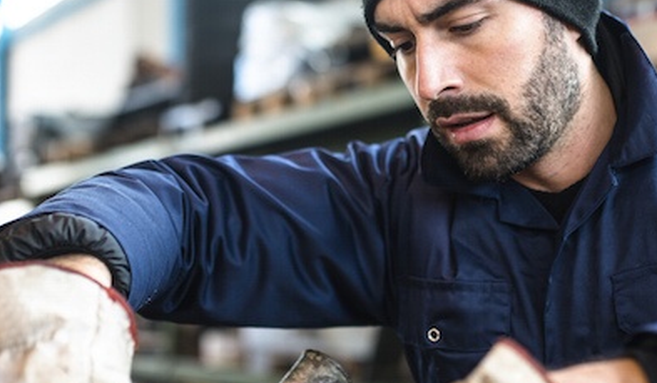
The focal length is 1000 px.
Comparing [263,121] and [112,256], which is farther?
[263,121]

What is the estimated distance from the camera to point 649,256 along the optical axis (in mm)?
1614

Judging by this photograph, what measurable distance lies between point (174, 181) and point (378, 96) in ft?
6.57

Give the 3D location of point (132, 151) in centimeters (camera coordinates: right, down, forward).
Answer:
(-109, -23, 570)

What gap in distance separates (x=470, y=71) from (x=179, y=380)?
4.04 m

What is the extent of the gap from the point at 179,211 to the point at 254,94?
292 cm

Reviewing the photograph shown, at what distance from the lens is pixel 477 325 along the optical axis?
174 cm

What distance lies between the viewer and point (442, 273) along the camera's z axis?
180 centimetres

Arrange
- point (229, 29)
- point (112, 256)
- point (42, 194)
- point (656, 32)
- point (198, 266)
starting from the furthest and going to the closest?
point (42, 194) > point (229, 29) > point (656, 32) > point (198, 266) > point (112, 256)

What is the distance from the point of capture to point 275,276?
1.97 m

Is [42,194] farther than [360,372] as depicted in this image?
Yes

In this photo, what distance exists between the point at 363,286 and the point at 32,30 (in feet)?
33.2

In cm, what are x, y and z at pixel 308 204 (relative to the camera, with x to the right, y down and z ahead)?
(-4, 3, 198)

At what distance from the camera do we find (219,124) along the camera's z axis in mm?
5010

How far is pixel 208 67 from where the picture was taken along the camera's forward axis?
5339 mm

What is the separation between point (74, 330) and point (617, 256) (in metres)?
0.90

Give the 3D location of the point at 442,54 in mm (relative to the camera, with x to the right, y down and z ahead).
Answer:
(198, -239, 1728)

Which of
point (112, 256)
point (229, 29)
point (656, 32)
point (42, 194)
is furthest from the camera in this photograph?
point (42, 194)

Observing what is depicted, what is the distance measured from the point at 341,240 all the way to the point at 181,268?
1.08 ft

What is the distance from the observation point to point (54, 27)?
35.3 ft

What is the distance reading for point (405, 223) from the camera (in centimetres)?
193

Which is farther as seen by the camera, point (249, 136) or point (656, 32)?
point (249, 136)

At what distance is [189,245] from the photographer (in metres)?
1.88
